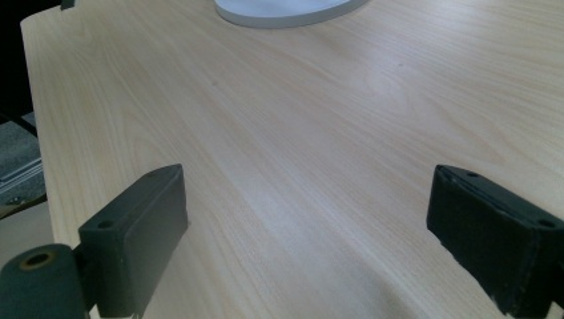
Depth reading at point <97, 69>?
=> About 30.9 centimetres.
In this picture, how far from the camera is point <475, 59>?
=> 23.4 centimetres or so.
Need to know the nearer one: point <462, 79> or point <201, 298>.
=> Point <201, 298>, by the look of it.
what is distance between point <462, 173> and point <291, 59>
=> Close to 21.3 centimetres.
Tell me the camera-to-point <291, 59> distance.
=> Estimated at 27.1 centimetres.
